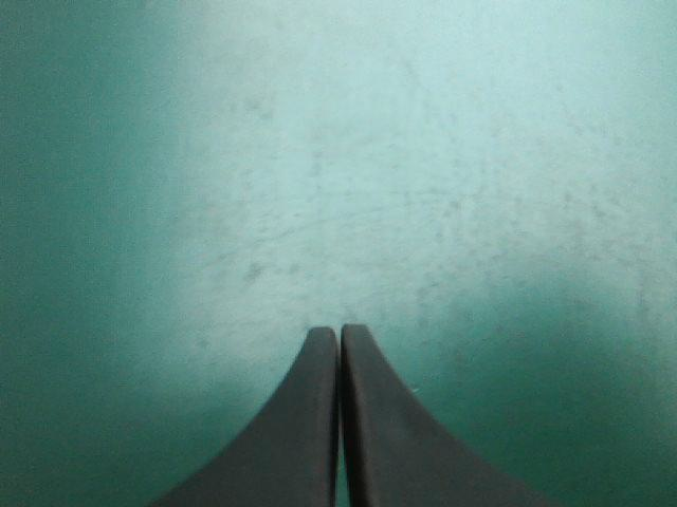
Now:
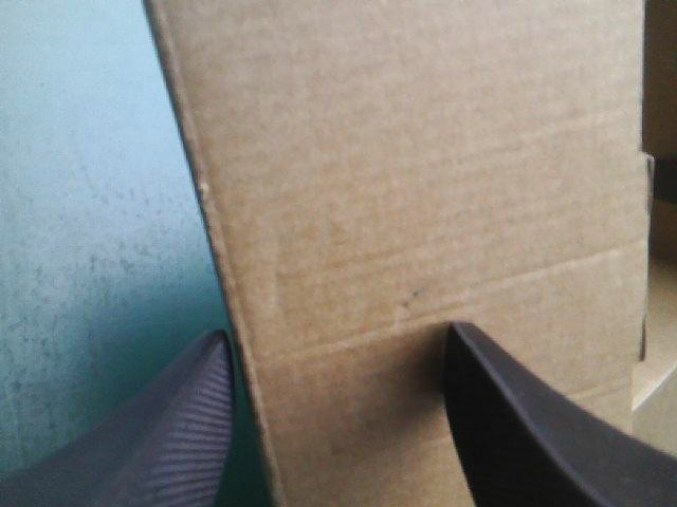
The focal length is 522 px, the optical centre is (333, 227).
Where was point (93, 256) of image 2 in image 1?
[570, 200]
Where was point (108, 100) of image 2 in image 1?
[577, 34]
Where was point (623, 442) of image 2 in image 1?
on the gripper
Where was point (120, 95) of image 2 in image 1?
[587, 30]
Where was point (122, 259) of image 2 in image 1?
[596, 211]
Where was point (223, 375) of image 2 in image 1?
on the gripper
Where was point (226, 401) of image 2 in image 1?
on the gripper
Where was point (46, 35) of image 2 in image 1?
out of view
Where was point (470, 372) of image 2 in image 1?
on the gripper
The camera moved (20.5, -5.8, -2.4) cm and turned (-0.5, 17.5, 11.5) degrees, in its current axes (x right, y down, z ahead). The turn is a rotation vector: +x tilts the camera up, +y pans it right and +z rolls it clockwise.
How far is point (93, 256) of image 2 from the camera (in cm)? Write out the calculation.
Match in image 1: (570, 200)
Lens distortion: small
Corrected for the turn = (570, 200) rotated by (0.5, -17.5, -11.5) degrees = (388, 170)
Parallax in x = 388 - 93 = 295 px
Pixels from centre = 388 - 333 = 55 px
Depth = (focal length * move right - pixels from centre * move ahead) / parallax = (522 * 20.5 - 55 * (-2.4)) / 295 = (10701 - (-132)) / 295 = 10833 / 295 = 36.7 cm
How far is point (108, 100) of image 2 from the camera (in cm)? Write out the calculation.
Match in image 1: (577, 34)
Lens distortion: small
Corrected for the turn = (577, 34) rotated by (0.5, -17.5, -11.5) degrees = (364, 17)
Parallax in x = 364 - 108 = 256 px
Pixels from centre = 364 - 333 = 31 px
Depth = (focal length * move right - pixels from centre * move ahead) / parallax = (522 * 20.5 - 31 * (-2.4)) / 256 = (10701 - (-74.4)) / 256 = 10775.4 / 256 = 42.1 cm
